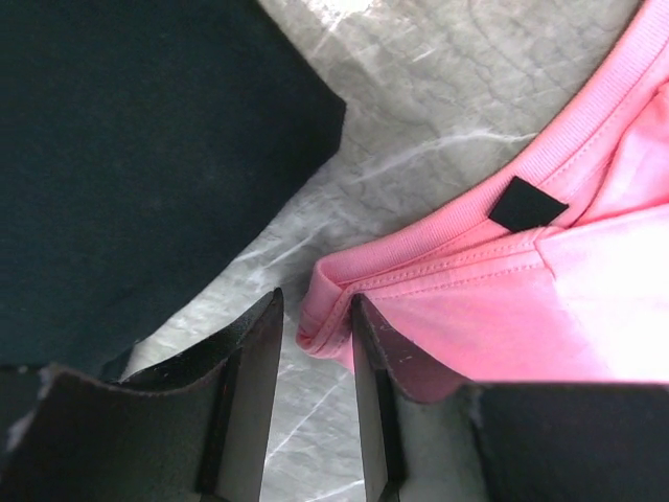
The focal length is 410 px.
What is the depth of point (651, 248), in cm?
12.8
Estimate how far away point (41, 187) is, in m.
0.121
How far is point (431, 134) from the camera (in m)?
0.128
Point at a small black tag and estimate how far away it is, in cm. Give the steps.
Position in the image: (524, 208)
Edge pixels: (500, 196), (548, 223)
Span in the image = √((548 - 500)² + (223 - 196)²) = 55 px
Actual span ≈ 1.8 cm
Depth = focal length × actual span / span in the image = 410 × 1.8 / 55 = 13.4 cm
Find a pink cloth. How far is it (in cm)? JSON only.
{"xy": [562, 300], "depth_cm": 14.0}
